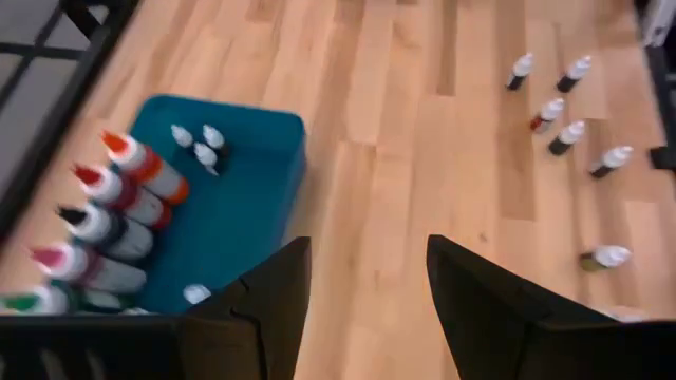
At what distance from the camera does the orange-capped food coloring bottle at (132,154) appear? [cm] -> The orange-capped food coloring bottle at (132,154) sits about 31.2 cm away.
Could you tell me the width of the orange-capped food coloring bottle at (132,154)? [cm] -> About 3.1 cm, judging by the image.
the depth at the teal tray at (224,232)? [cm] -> 37.6 cm from the camera.
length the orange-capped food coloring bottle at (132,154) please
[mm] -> Roughly 109 mm.
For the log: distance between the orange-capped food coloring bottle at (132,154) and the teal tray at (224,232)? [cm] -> I get 12.0 cm.
